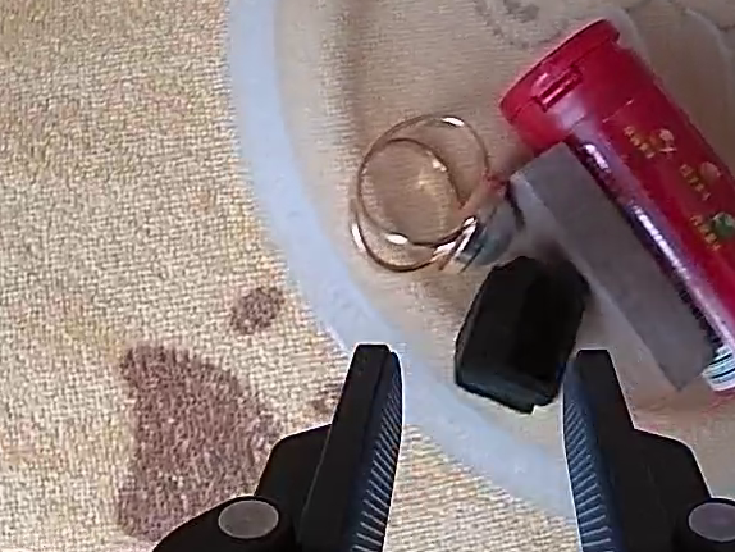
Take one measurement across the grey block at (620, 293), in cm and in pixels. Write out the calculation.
Actual size ≈ 5.9 cm
Opposite edges: (521, 170), (691, 382)
Apparent size = √((691 - 521)² + (382 - 170)²) = 272 px
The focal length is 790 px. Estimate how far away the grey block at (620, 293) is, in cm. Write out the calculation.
Distance from the camera = focal length × actual size / apparent size = 790 × 5.9 / 272 = 17.1 cm
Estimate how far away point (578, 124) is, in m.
0.17
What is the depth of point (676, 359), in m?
0.16
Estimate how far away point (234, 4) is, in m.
0.15
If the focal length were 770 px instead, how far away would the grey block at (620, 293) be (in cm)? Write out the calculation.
Distance from the camera = focal length × actual size / apparent size = 770 × 5.9 / 272 = 16.7 cm
